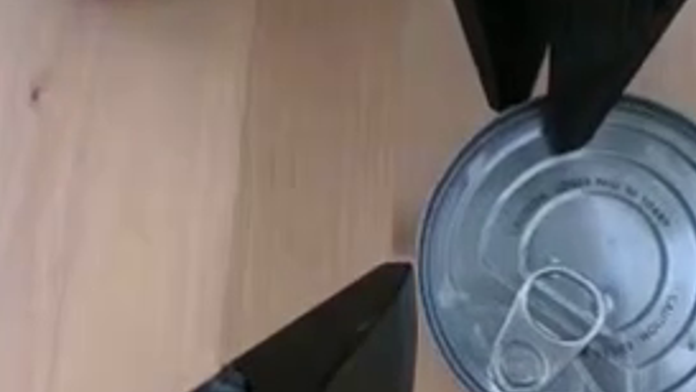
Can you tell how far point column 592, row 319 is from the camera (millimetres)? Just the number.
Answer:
189
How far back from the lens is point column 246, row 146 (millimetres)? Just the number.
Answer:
257
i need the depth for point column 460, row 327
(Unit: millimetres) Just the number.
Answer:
198
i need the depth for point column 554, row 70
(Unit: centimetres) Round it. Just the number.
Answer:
18
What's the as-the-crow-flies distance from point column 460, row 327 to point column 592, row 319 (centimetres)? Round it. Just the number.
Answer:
3
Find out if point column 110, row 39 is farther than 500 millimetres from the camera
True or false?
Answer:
False
